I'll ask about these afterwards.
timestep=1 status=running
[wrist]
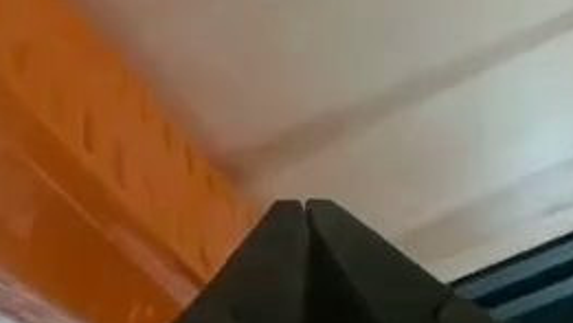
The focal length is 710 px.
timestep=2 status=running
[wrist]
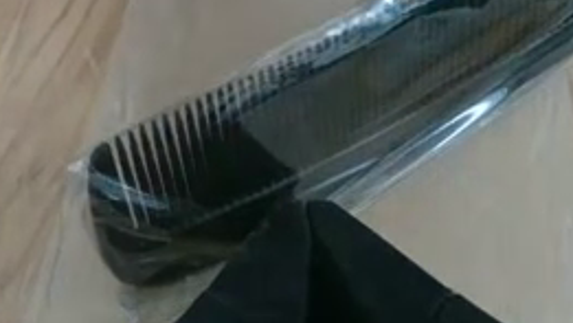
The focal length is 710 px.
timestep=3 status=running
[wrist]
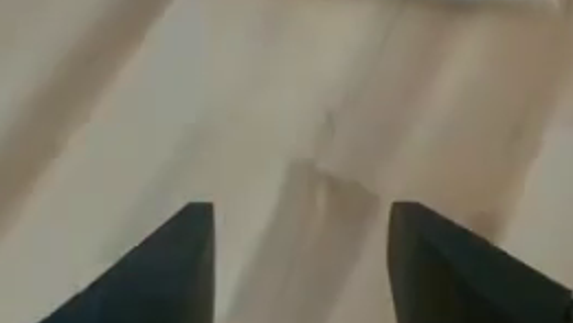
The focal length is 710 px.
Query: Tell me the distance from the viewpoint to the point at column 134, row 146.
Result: 30.9 cm
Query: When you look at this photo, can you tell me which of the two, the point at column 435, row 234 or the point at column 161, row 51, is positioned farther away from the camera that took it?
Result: the point at column 161, row 51
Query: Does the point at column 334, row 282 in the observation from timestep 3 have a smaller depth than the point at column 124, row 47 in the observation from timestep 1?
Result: nope
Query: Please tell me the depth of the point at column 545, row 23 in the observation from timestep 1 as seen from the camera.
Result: 14.3 cm
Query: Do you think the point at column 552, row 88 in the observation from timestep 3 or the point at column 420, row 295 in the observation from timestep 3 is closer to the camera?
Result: the point at column 420, row 295 in the observation from timestep 3
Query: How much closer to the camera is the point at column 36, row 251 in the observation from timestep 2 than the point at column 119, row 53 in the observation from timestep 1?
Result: 3.5 cm
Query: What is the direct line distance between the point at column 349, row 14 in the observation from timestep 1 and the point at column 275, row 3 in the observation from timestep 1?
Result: 1.5 cm
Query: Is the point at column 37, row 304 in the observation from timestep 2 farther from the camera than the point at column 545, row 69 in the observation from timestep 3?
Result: nope
